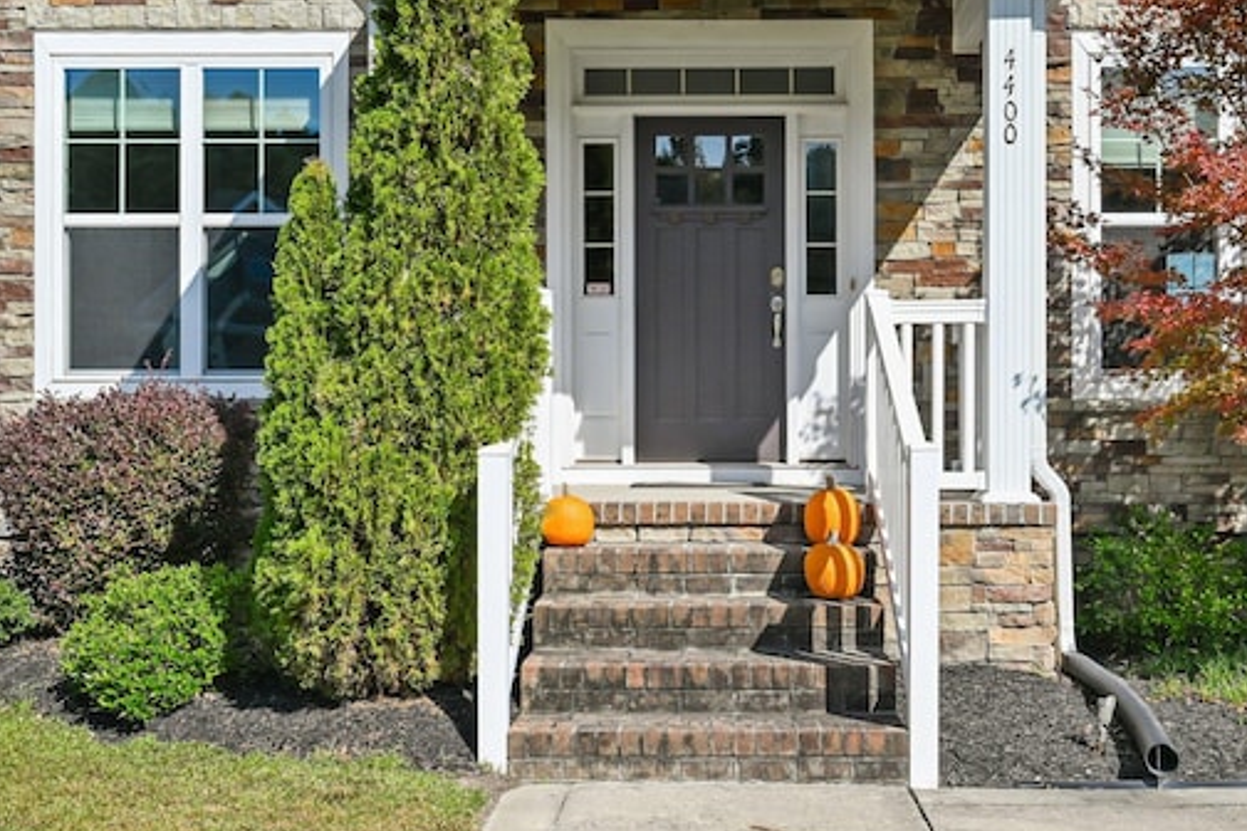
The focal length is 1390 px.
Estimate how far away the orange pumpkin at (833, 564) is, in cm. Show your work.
Edge pixels: (834, 536), (833, 600)
Actual span ≈ 27.0 cm
Span in pixels = sqrt((834 - 833)^2 + (600 - 536)^2) = 64 px
Distance = focal length * actual span / span in pixels = 1390 * 27.0 / 64 = 586.4 cm
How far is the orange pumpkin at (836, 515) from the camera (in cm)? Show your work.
Edge pixels: (828, 477), (828, 542)
Actual span ≈ 28.3 cm
Span in pixels = 542 - 477 = 65 px
Distance = focal length * actual span / span in pixels = 1390 * 28.3 / 65 = 605.2 cm
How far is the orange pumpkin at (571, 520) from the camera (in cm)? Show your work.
Edge pixels: (568, 492), (568, 547)
Actual span ≈ 24.2 cm
Span in pixels = 547 - 492 = 55 px
Distance = focal length * actual span / span in pixels = 1390 * 24.2 / 55 = 611.6 cm
